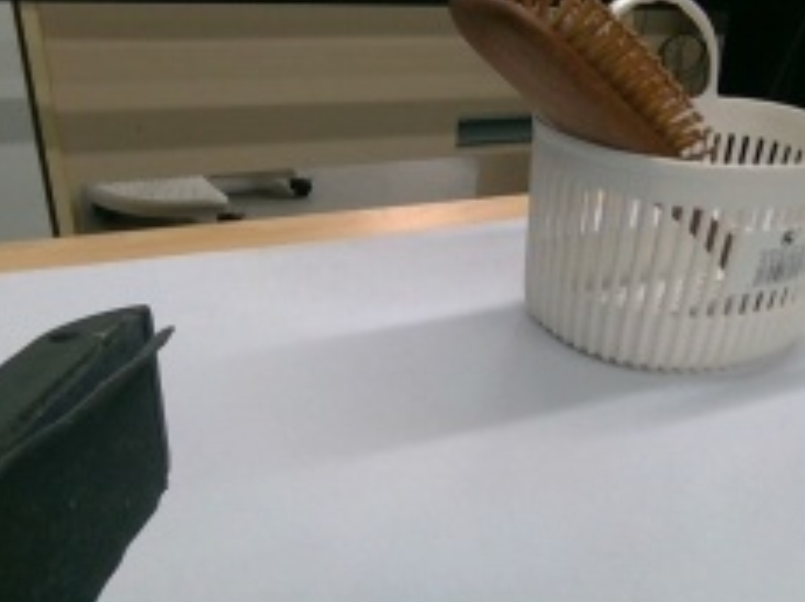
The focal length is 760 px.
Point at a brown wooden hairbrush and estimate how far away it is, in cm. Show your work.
Location: (593, 82)
Endpoints: (542, 113), (626, 29)
Size in the image = √((626 - 542)² + (113 - 29)²) = 119 px
Physical size ≈ 4.5 cm
Depth = focal length × physical size / size in the image = 760 × 4.5 / 119 = 28.7 cm
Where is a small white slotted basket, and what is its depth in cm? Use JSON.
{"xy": [680, 246], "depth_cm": 31.5}
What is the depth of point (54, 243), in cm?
48.6
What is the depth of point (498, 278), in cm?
43.1
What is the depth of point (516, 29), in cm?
27.5
